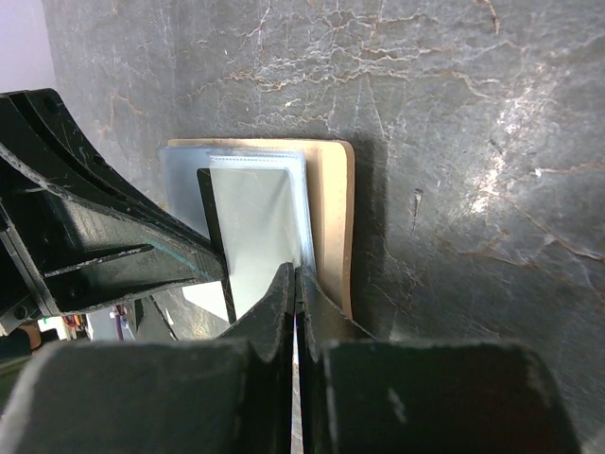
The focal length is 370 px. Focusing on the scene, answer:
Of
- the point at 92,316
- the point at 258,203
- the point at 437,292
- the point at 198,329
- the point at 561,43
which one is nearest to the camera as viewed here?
the point at 561,43

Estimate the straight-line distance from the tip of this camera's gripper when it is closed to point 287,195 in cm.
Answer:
3.1

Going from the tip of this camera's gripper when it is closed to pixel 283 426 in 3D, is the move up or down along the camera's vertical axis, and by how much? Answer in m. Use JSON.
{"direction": "down", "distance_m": 0.018}

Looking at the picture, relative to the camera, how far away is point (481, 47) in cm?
8.5

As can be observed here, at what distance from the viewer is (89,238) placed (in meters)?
0.173

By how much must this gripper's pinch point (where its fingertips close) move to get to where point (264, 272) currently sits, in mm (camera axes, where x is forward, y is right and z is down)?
(18, -14, 2)

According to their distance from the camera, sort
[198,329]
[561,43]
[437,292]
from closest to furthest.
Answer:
[561,43]
[437,292]
[198,329]

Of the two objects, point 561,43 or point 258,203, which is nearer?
point 561,43

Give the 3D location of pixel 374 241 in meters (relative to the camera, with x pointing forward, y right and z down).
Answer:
(0.124, 0.025, 0.004)

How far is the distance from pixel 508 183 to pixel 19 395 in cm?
9.6

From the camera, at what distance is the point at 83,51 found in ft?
1.184

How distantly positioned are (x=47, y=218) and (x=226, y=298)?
3.60 inches

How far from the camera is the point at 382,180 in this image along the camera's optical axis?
0.116 m

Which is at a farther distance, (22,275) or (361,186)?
(22,275)

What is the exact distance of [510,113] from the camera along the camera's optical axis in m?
0.084

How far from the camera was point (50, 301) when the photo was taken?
171mm

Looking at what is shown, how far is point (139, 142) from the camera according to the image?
0.955ft

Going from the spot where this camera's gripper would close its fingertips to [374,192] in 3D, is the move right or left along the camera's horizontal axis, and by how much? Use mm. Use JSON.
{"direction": "right", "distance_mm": 26}

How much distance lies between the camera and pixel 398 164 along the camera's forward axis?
0.110m

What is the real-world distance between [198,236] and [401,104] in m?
0.119

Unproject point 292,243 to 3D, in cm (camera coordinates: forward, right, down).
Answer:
(14.8, -0.3, 0.6)

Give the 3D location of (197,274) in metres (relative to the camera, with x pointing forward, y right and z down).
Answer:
(0.180, -0.050, 0.023)

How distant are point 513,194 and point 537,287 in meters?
0.023

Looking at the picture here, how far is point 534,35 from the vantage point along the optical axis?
7.7 centimetres

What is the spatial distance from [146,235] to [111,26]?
0.207 m

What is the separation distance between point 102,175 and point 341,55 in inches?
4.99

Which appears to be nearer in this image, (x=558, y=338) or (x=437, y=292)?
(x=558, y=338)
